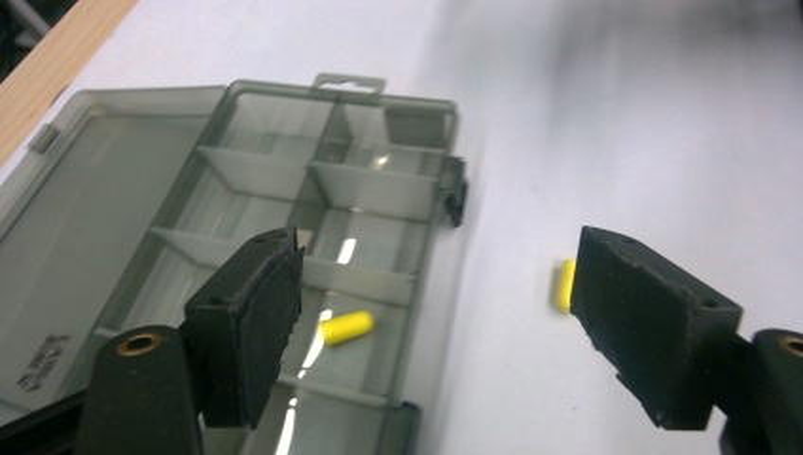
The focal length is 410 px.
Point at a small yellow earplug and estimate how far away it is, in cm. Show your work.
Position in the image: (343, 327)
Opposite edges: (322, 335), (372, 318)
Apparent size = sqrt((372 - 322)^2 + (335 - 318)^2) = 53 px
Real size: about 2.5 cm
Depth = focal length * real size / apparent size = 410 * 2.5 / 53 = 19.3 cm
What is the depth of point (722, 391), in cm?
6.8
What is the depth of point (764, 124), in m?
0.240
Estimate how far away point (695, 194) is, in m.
0.223
